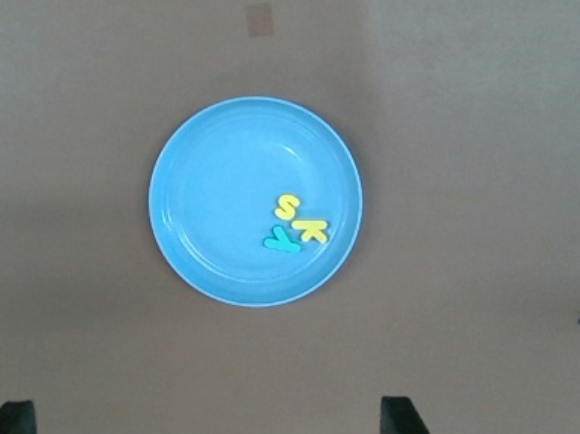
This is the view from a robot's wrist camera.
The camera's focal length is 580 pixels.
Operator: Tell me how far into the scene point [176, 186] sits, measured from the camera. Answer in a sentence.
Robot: It's 54.4 cm away.
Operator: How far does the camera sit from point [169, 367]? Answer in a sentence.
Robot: Point [169, 367] sits about 58.8 cm away.
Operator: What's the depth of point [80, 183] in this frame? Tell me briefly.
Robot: Maybe 55.0 cm.
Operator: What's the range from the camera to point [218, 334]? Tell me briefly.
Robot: Estimated at 58.4 cm.
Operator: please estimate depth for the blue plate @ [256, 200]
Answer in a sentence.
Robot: I'd estimate 55.5 cm.
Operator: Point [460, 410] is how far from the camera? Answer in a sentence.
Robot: I'd say 60.9 cm.
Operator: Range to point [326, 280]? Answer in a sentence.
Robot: I'd estimate 55.2 cm.
